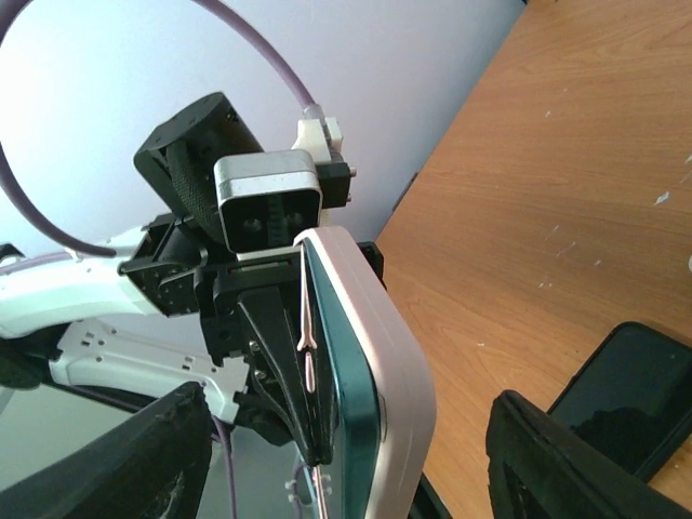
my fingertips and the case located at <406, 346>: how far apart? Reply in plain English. The straight-line distance between the gripper tips and the case located at <406, 346> is 19 mm.
